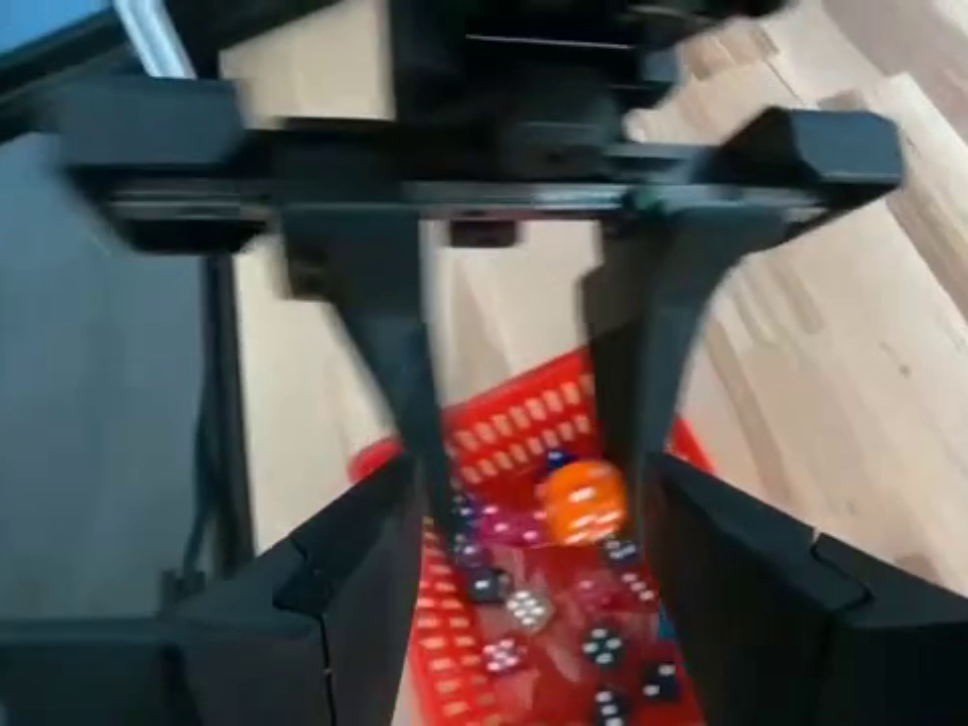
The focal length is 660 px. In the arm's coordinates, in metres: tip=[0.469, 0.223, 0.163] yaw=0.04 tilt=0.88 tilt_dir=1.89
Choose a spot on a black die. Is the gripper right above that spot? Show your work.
Black die: at (660, 684)
Where the gripper would land: (643, 602)
Error right in the image: about 0.004 m
Error up in the image: about -0.028 m
Image right, in the arm's axes = (cos(yaw), sin(yaw)) = (cos(0.04), sin(0.04)) = (0.999, 0.040)
Image up, in the arm's axes = (-sin(yaw), cos(yaw)) = (-0.040, 0.999)
Move = error right * image right + error up * image up = 0.004 * (0.999, 0.040) + (-0.028) * (-0.040, 0.999) = (0.005, -0.028) m
Target = tip + move = (0.469, 0.223) + (0.005, -0.028) = (0.474, 0.195) m
Distance to move = sqrt(0.005^2 + (-0.028)^2) = 0.028 m
Lined up (within 0.02 m)? 0.028 >= 0.02, so no
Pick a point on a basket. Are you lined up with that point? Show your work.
Basket: at (531, 416)
Where the gripper would land: (643, 602)
Error right in the image: about -0.032 m
Error up in the image: about 0.065 m
Image right, in the arm's axes = (cos(yaw), sin(yaw)) = (cos(0.04), sin(0.04)) = (0.999, 0.040)
Image up, in the arm's axes = (-sin(yaw), cos(yaw)) = (-0.040, 0.999)
Move = error right * image right + error up * image up = -0.032 * (0.999, 0.040) + 0.065 * (-0.040, 0.999) = (-0.035, 0.064) m
Target = tip + move = (0.469, 0.223) + (-0.035, 0.064) = (0.434, 0.287) m
Distance to move = sqrt((-0.035)^2 + 0.064^2) = 0.073 m
Lined up (within 0.02 m)? 0.073 >= 0.02, so no
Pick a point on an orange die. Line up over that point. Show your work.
Orange die: at (583, 493)
Where the gripper would land: (643, 602)
Error right in the image: about -0.002 m
Error up in the image: about 0.011 m
Image right, in the arm's axes = (cos(yaw), sin(yaw)) = (cos(0.04), sin(0.04)) = (0.999, 0.040)
Image up, in the arm's axes = (-sin(yaw), cos(yaw)) = (-0.040, 0.999)
Move = error right * image right + error up * image up = -0.002 * (0.999, 0.040) + 0.011 * (-0.040, 0.999) = (-0.002, 0.011) m
Target = tip + move = (0.469, 0.223) + (-0.002, 0.011) = (0.467, 0.234) m
Distance to move = sqrt((-0.002)^2 + 0.011^2) = 0.011 m
Lined up to begin with (within 0.02 m)? 0.011 < 0.02, so yes
